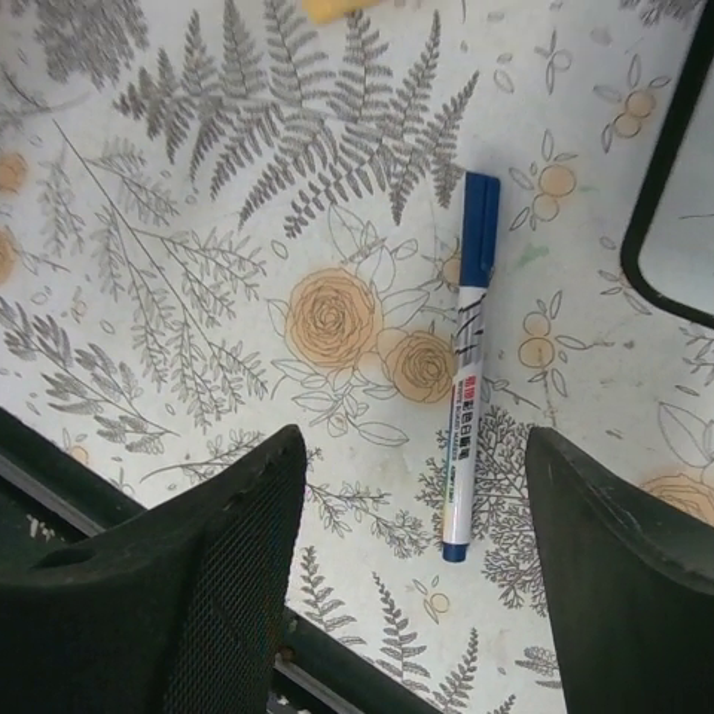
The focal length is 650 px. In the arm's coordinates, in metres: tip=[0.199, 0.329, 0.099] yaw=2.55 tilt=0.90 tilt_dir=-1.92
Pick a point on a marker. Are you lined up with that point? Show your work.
Marker: pixel (482, 186)
Spot straight below the gripper: (491, 412)
Gap right in the image: about -0.001 m
Gap up in the image: about 0.080 m
Image right, in the arm's axes = (cos(yaw), sin(yaw)) = (cos(2.55), sin(2.55)) = (-0.830, 0.558)
Image up, in the arm's axes = (-sin(yaw), cos(yaw)) = (-0.558, -0.830)
Move = gap right * image right + gap up * image up = -0.001 * (-0.830, 0.558) + 0.080 * (-0.558, -0.830) = (-0.044, -0.067) m
New position = tip + move = (0.199, 0.329) + (-0.044, -0.067) = (0.155, 0.262) m
Distance to move = sqrt((-0.044)^2 + (-0.067)^2) = 0.080 m
Lined up (within 0.02 m)? 0.080 >= 0.02, so no
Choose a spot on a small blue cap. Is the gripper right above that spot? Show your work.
Small blue cap: pixel (452, 549)
Spot straight below the gripper: (491, 412)
Gap right in the image: about -0.013 m
Gap up in the image: about -0.049 m
Image right, in the arm's axes = (cos(yaw), sin(yaw)) = (cos(2.55), sin(2.55)) = (-0.830, 0.558)
Image up, in the arm's axes = (-sin(yaw), cos(yaw)) = (-0.558, -0.830)
Move = gap right * image right + gap up * image up = -0.013 * (-0.830, 0.558) + (-0.049) * (-0.558, -0.830) = (0.038, 0.033) m
New position = tip + move = (0.199, 0.329) + (0.038, 0.033) = (0.237, 0.362) m
Distance to move = sqrt(0.038^2 + 0.033^2) = 0.050 m
Lined up (within 0.02 m)? 0.050 >= 0.02, so no
